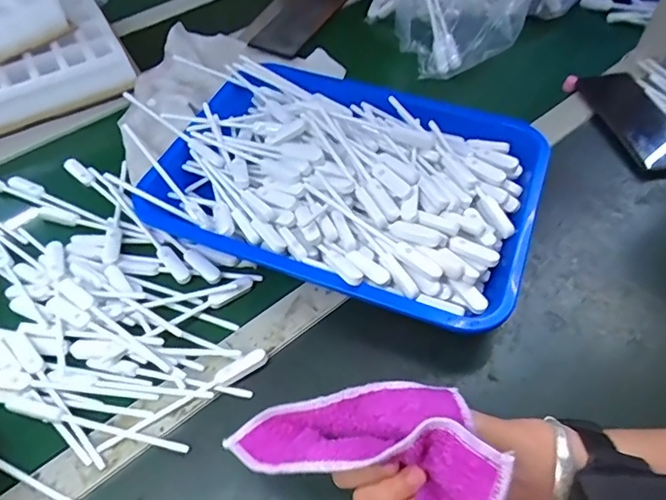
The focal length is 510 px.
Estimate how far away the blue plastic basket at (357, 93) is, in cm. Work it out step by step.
Edge pixels: (162, 155), (530, 246)
Actual size ≈ 39.0 cm
Apparent size = √((530 - 162)² + (246 - 155)²) = 379 px
Distance = focal length · actual size / apparent size = 510 · 39.0 / 379 = 52.5 cm
